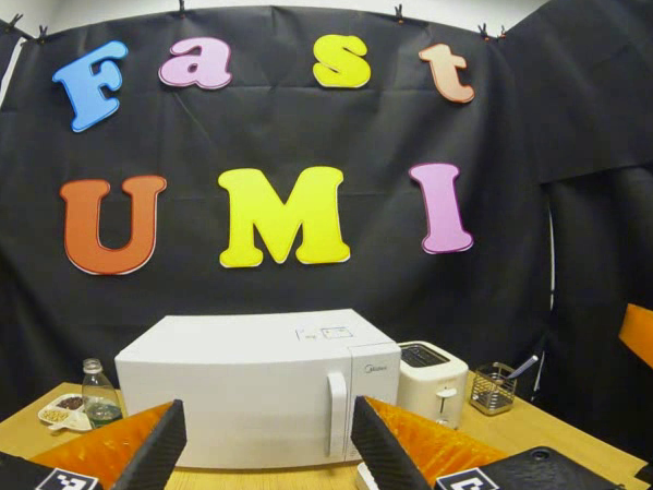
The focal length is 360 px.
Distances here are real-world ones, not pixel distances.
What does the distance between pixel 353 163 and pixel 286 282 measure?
0.425 m

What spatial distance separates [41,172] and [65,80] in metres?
0.377

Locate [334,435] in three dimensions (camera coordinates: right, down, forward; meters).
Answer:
(0.021, 0.315, 0.441)

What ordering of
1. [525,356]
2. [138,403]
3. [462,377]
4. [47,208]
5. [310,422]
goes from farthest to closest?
[525,356], [47,208], [462,377], [310,422], [138,403]

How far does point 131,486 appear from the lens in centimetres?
6.5

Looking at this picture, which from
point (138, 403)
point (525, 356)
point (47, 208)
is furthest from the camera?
point (525, 356)

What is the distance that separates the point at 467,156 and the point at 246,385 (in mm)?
958

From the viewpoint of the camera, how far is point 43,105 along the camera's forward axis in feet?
2.426

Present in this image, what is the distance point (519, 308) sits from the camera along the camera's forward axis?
1003 mm

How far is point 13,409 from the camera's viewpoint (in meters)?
0.598

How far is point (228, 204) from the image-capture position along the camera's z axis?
34.92 inches

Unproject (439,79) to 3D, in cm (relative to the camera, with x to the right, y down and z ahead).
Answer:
(41.3, -64.3, 104.1)

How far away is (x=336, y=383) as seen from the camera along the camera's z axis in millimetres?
428

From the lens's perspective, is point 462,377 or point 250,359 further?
point 462,377

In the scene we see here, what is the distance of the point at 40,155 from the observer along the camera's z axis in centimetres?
73.4

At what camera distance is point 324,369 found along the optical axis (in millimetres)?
438

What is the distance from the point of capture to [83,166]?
0.785 meters

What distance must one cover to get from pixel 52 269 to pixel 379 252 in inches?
35.56

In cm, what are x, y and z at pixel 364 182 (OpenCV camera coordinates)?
(11.1, -19.8, 96.9)

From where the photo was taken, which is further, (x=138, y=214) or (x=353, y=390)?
(x=138, y=214)

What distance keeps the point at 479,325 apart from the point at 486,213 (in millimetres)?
392

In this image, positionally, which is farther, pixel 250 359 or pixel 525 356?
pixel 525 356

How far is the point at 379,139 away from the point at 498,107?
1.693ft
